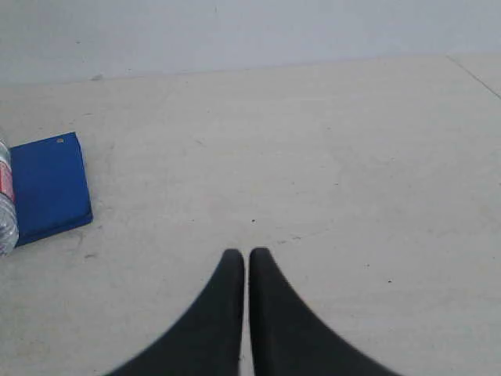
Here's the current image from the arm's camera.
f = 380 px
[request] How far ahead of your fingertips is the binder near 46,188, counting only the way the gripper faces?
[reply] Roughly 27.8 cm
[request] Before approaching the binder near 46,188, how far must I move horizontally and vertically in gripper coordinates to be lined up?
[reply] Left: 20.9 cm, down: 8.7 cm
